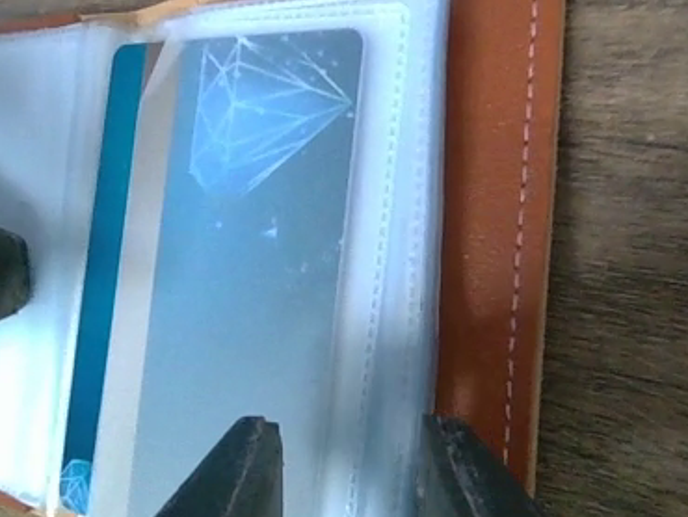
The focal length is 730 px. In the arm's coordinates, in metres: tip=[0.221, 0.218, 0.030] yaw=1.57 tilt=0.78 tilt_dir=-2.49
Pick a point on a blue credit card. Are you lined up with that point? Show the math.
Blue credit card: pixel (125, 90)
Spot straight below the gripper: (378, 453)
Offset right in the image ≈ -0.051 m
Offset up in the image ≈ 0.060 m
Image right, in the arm's axes = (cos(yaw), sin(yaw)) = (cos(1.57), sin(1.57)) = (0.001, 1.000)
Image up, in the arm's axes = (-sin(yaw), cos(yaw)) = (-1.000, 0.001)
Move = offset right × image right + offset up × image up = -0.051 × (0.001, 1.000) + 0.060 × (-1.000, 0.001) = (-0.060, -0.051) m
Target = tip + move = (0.221, 0.218) + (-0.060, -0.051) = (0.161, 0.167) m
Distance to move = √((-0.060)² + (-0.051)²) = 0.079 m
Lined up (within 0.02 m)? 0.079 ≥ 0.02, so no
